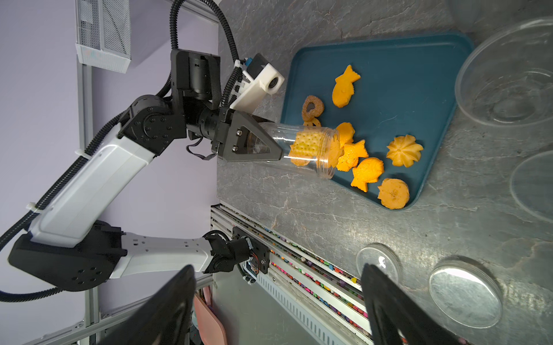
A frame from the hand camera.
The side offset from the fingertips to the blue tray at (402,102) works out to 7 inches right.
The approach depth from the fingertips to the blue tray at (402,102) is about 9 inches.
